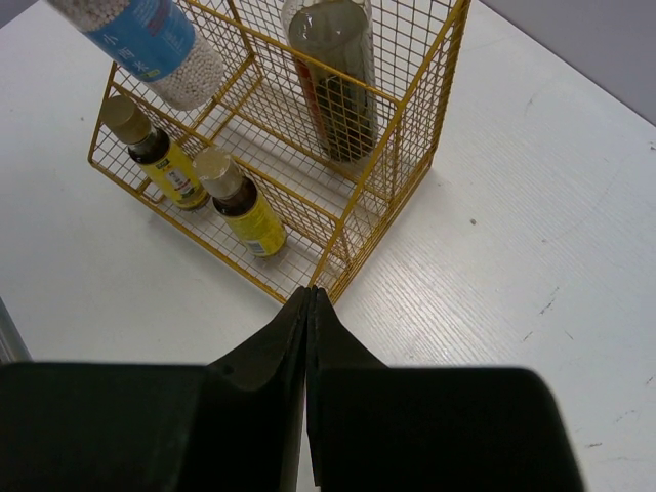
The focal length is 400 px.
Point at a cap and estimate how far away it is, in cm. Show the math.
Position in the image: (121, 115)
Edge pixels: (112, 132), (138, 107)
Span in pixels = sqrt((138 - 112)^2 + (132 - 107)^2) = 36 px
Actual span: about 2.8 cm
Depth = focal length * actual span / span in pixels = 400 * 2.8 / 36 = 31.1 cm
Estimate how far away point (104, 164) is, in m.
0.52
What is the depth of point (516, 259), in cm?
41.4
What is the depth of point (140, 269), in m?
0.47
